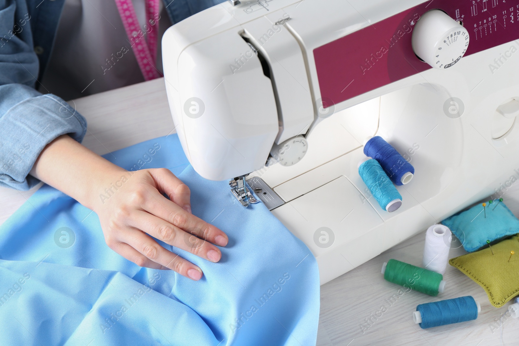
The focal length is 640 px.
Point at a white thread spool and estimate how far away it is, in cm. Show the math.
Pixel: (437, 248)
Endpoints: (434, 270), (440, 224)
Apparent size = sqrt((440 - 434)^2 + (270 - 224)^2) = 46 px
Actual size: about 4.4 cm
Depth = focal length * actual size / apparent size = 640 * 4.4 / 46 = 61.2 cm
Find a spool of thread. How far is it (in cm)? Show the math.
Pixel: (447, 312)
Endpoints: (412, 318), (480, 306)
Apparent size = sqrt((480 - 412)^2 + (318 - 306)^2) = 69 px
Actual size: about 6.3 cm
Depth = focal length * actual size / apparent size = 640 * 6.3 / 69 = 58.4 cm
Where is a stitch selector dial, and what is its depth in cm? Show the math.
Pixel: (440, 39)
Endpoints: (420, 17), (458, 61)
Apparent size = sqrt((458 - 420)^2 + (61 - 17)^2) = 58 px
Actual size: about 4.8 cm
Depth = focal length * actual size / apparent size = 640 * 4.8 / 58 = 53.0 cm
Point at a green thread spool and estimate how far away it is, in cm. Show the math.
Pixel: (414, 277)
Endpoints: (382, 267), (444, 287)
Apparent size = sqrt((444 - 382)^2 + (287 - 267)^2) = 65 px
Actual size: about 6.2 cm
Depth = focal length * actual size / apparent size = 640 * 6.2 / 65 = 61.0 cm
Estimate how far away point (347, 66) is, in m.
0.525
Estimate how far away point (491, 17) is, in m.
0.556
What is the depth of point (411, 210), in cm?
62.9
